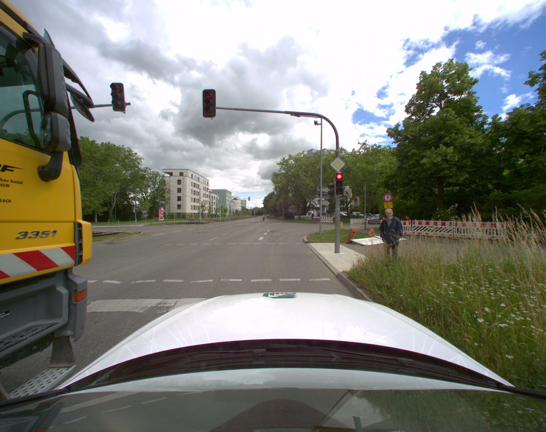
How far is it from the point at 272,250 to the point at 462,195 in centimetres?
1537

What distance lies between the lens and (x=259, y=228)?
2266cm

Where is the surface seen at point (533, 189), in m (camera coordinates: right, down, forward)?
(12.80, -1.27, 10.21)

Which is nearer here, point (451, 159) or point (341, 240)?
point (341, 240)

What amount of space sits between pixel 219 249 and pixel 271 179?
36349mm

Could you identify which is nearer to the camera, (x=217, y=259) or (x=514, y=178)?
(x=217, y=259)

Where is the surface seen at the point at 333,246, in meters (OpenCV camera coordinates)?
(2.69, 1.48, 9.63)

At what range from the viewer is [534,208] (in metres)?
10.8

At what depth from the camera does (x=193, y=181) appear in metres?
77.6

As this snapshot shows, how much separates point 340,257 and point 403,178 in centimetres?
1146

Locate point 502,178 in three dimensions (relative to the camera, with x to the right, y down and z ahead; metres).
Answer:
(13.19, -2.11, 11.93)

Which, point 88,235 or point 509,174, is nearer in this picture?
point 88,235

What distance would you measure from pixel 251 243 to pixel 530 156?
1537 centimetres

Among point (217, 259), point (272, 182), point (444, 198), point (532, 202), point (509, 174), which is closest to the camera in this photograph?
point (217, 259)

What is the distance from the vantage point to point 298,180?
138ft

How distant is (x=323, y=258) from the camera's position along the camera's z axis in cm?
701

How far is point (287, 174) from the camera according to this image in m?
45.8

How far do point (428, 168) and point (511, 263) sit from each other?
1274 centimetres

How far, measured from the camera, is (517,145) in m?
11.0

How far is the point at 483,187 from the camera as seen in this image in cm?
1459

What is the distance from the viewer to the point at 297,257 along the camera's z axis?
738 cm

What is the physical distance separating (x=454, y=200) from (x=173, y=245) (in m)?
19.4

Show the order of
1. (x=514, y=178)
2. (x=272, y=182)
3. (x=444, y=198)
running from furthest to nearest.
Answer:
(x=272, y=182) → (x=444, y=198) → (x=514, y=178)
